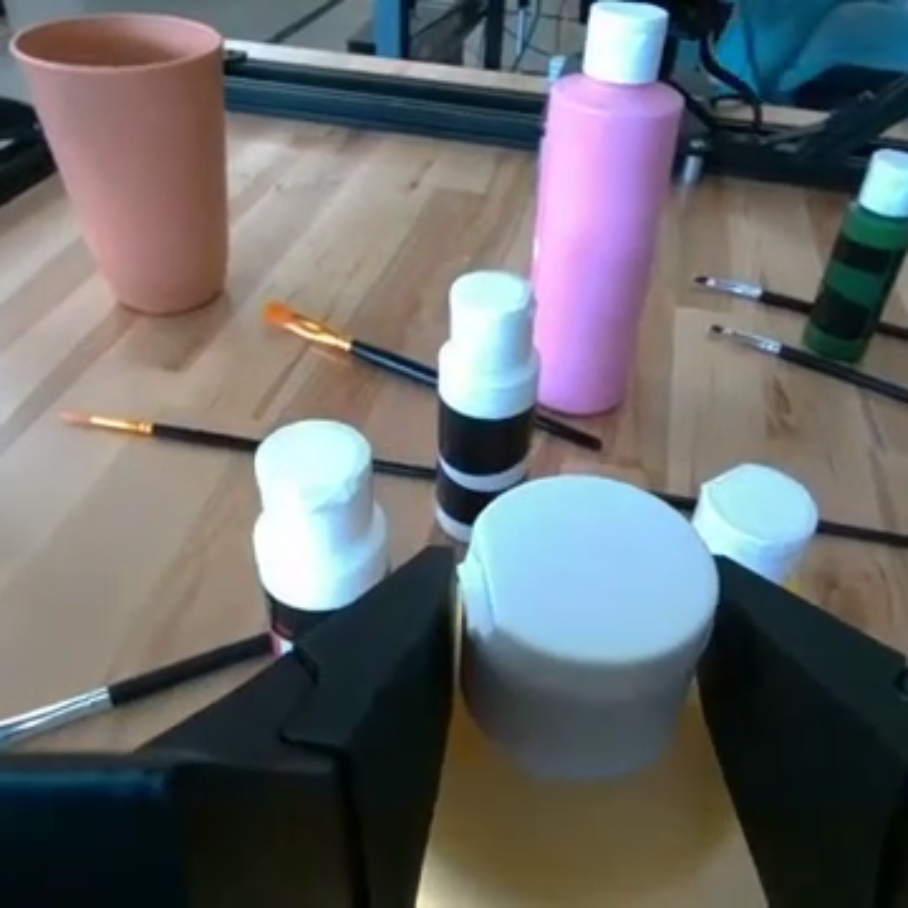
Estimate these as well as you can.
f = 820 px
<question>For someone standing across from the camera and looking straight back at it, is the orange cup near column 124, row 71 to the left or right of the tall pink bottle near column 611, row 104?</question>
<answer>Right.</answer>
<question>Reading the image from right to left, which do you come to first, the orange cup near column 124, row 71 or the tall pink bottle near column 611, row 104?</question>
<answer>The tall pink bottle.</answer>
